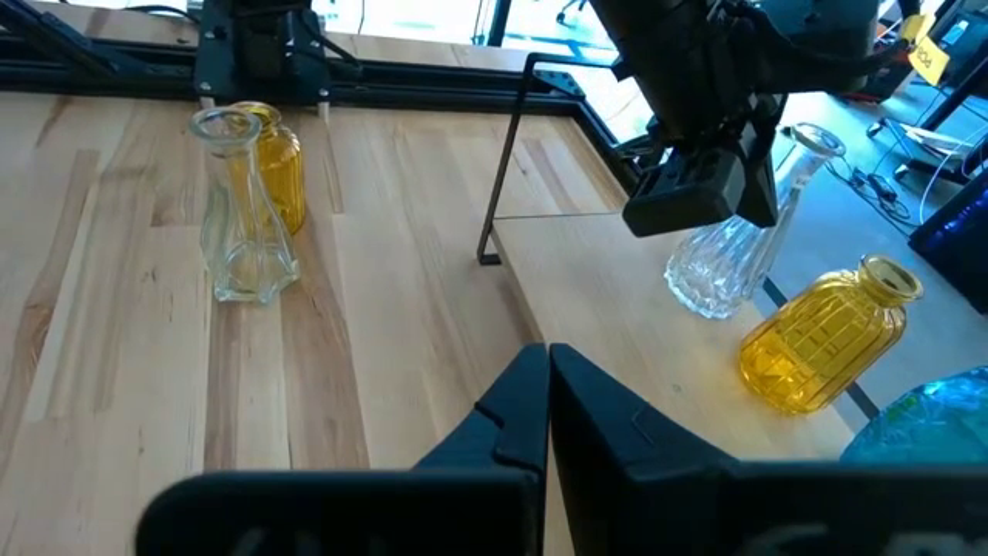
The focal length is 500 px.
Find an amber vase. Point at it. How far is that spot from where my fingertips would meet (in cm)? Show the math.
Where the fingertips would meet: at (550, 365), depth ≈ 10.9 cm
Amber vase: at (831, 331), depth ≈ 30.5 cm
Ahead = object depth − fingertip depth = 30.5 − 10.9 = 19.6 cm
Right of the fingertips ≈ 19.2 cm
Down from the fingertips ≈ 1.3 cm
Total distance = √(ahead² + right² + down²) = √(19.6² + 19.2² + 1.3²) = 27.5 cm
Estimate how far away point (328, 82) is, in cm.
52.7
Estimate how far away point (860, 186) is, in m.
2.707
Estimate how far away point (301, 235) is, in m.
0.407
